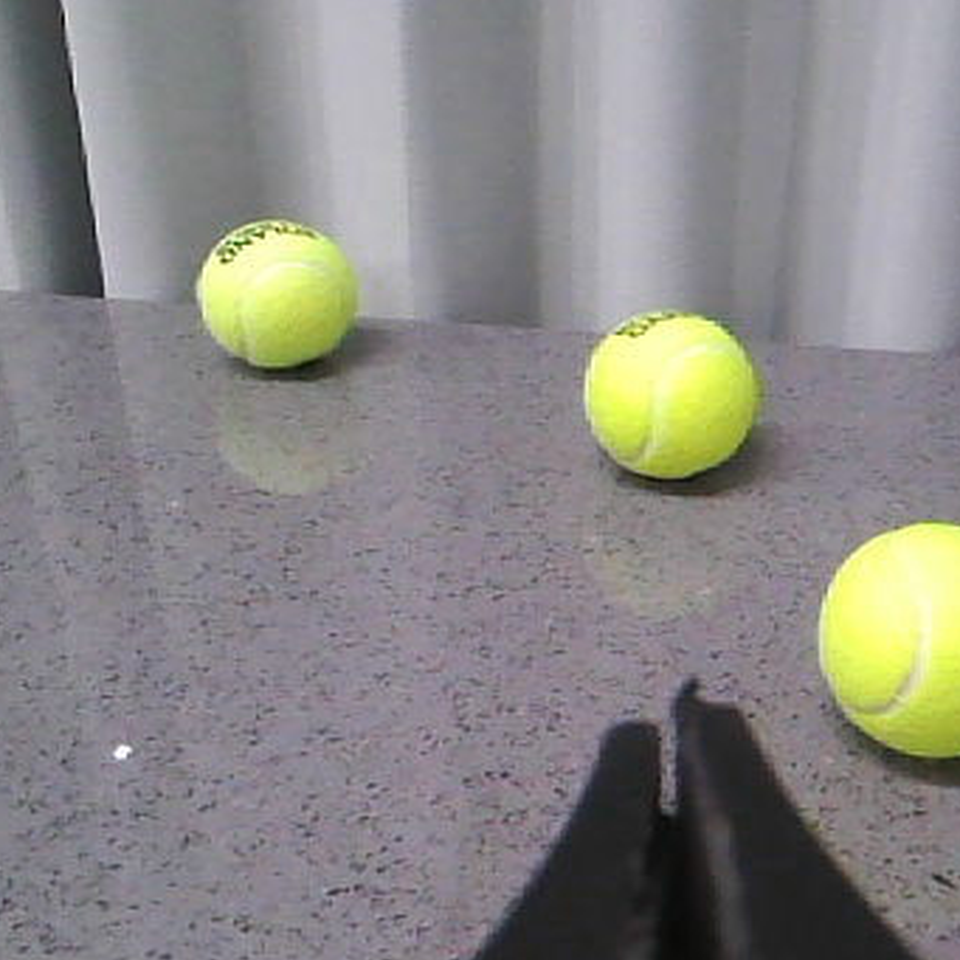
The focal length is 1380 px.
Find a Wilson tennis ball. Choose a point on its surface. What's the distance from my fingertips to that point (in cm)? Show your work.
Where the fingertips would meet: pixel (688, 817), depth ≈ 11.7 cm
Wilson tennis ball: pixel (277, 285), depth ≈ 60.3 cm
Forward = object depth - fingertip depth = 60.3 - 11.7 = 48.6 cm
Right of the fingertips ≈ -16.6 cm
Down from the fingertips ≈ -9.8 cm
Distance = √(forward² + right² + down²) = √(48.6² + (-16.6)² + (-9.8)²) = 52.3 cm
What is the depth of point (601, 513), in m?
0.53
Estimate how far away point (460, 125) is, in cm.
67.0
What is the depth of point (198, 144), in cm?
69.6
